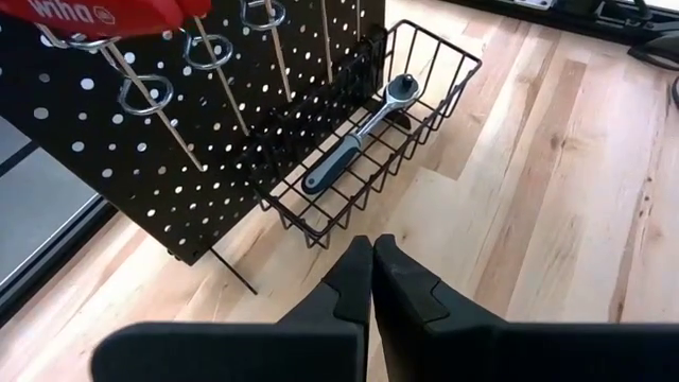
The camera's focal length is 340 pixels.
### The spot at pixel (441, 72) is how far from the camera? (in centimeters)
47.4 cm

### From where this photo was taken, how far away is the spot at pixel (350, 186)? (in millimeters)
383 mm

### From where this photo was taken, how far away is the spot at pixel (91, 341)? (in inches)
12.3 in

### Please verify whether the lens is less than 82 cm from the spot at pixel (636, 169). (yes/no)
yes

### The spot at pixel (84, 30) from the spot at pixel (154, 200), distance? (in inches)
5.7 in

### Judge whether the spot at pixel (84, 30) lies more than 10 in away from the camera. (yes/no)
no

